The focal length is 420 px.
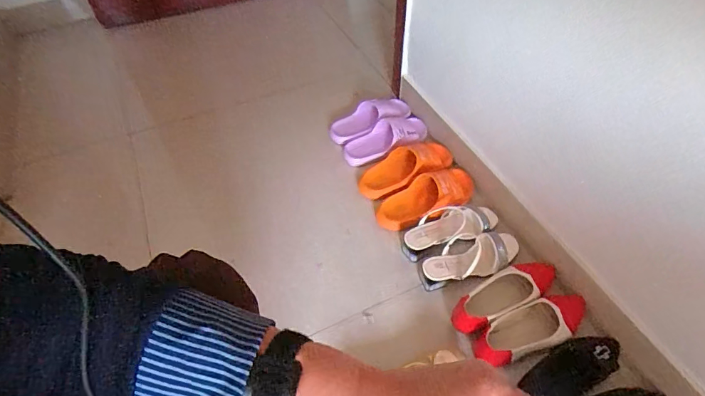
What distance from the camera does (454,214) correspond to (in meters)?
0.96

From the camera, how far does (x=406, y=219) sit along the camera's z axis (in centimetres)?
96.7

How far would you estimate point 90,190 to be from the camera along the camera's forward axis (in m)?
1.23

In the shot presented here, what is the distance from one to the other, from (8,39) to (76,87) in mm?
189

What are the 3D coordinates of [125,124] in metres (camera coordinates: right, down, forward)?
(-0.655, -0.213, 1.218)

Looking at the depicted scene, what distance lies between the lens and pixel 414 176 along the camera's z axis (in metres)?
1.02

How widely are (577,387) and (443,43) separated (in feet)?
2.68

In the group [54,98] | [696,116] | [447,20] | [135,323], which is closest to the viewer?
[135,323]

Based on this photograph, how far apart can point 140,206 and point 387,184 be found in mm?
779

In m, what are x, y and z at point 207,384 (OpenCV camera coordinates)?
(-0.107, 0.138, 0.311)

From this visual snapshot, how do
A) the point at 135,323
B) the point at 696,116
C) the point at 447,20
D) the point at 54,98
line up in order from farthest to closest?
1. the point at 54,98
2. the point at 447,20
3. the point at 696,116
4. the point at 135,323

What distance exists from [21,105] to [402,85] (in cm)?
105.2

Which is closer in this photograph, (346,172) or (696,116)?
(696,116)

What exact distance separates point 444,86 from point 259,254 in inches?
25.66

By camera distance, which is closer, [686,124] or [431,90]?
[686,124]

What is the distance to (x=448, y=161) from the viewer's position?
3.512 feet

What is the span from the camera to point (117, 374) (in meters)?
0.30

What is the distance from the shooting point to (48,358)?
277 millimetres

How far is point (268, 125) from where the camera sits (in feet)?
4.64

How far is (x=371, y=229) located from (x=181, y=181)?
67.9 cm

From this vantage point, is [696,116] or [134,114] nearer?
[696,116]

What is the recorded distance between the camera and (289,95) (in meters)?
1.40

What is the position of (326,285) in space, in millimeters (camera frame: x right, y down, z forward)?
(-57, 192, 919)
